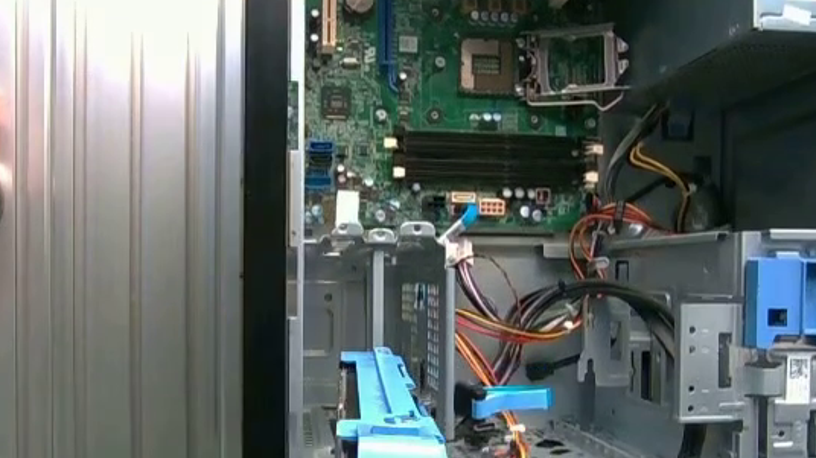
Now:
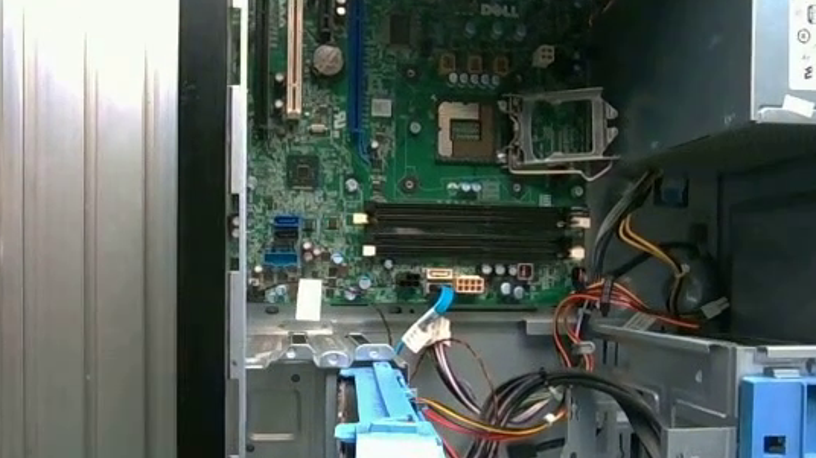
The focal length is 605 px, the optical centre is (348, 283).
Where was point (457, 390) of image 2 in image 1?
[481, 304]
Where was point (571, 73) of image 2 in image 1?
[584, 13]
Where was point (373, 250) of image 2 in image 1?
[403, 172]
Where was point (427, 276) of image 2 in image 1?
[451, 199]
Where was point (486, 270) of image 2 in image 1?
[506, 193]
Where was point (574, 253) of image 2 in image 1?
[588, 177]
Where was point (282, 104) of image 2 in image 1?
[317, 38]
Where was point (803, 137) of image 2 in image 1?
[800, 52]
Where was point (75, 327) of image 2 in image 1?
[122, 249]
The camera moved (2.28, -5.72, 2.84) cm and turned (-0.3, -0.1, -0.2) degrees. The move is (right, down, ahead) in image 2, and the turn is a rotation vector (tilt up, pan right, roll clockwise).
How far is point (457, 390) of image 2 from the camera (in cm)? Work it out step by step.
Match in image 1: (481, 304)
Lens distortion: small
Corrected for the turn = (481, 304) rotated by (0.3, 0.1, 0.2) degrees = (482, 301)
Parallax in y = 301 - 390 = -89 px
Pixels from centre = 301 - 283 = 18 px
Depth = (focal length * move down - pixels from centre * move ahead) / parallax = (605 * (-5.72) - 18 * 2.84) / (-89) = (-3460.6 - 51.12) / (-89) = -3511.72 / (-89) = 39.5 cm
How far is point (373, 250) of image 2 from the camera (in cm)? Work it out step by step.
Match in image 1: (403, 172)
Lens distortion: small
Corrected for the turn = (403, 172) rotated by (0.3, 0.1, 0.2) degrees = (405, 169)
Parallax in y = 169 - 250 = -81 px
Pixels from centre = 169 - 283 = -114 px
Depth = (focal length * move down - pixels from centre * move ahead) / parallax = (605 * (-5.72) - (-114) * 2.84) / (-81) = (-3460.6 - (-323.76)) / (-81) = -3136.84 / (-81) = 38.7 cm
